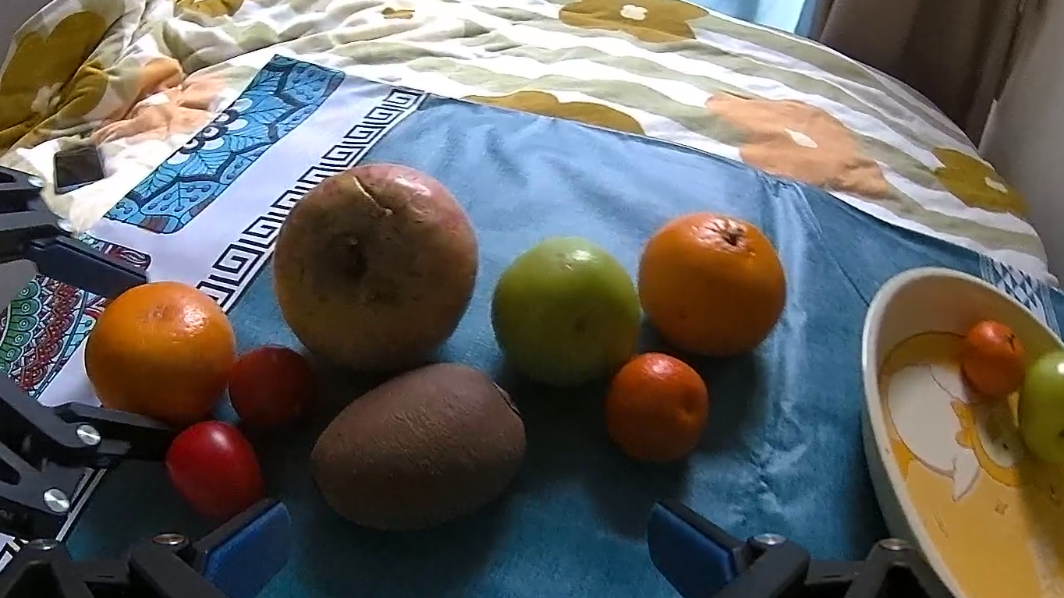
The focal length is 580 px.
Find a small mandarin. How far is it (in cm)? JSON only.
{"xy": [656, 407], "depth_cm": 17.9}
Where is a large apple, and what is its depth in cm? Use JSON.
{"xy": [375, 267], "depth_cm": 17.9}
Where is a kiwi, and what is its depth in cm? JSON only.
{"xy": [420, 446], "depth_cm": 16.4}
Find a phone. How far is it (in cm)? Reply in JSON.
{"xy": [79, 167], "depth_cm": 68.2}
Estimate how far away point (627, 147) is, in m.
0.32
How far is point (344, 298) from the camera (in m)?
0.18
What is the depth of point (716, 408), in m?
0.21
